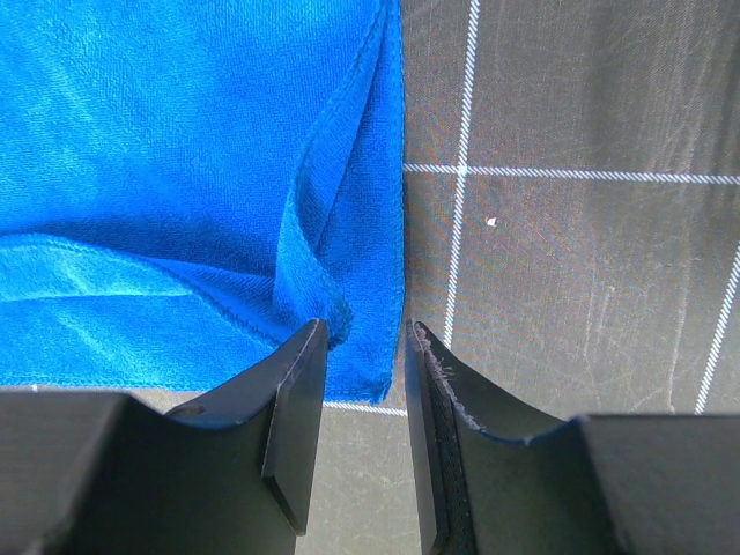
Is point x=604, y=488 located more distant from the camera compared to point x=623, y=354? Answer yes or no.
No
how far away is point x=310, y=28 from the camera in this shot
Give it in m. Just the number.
0.167
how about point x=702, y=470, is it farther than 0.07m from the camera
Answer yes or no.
No
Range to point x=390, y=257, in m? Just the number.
0.184
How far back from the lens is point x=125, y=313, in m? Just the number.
0.210
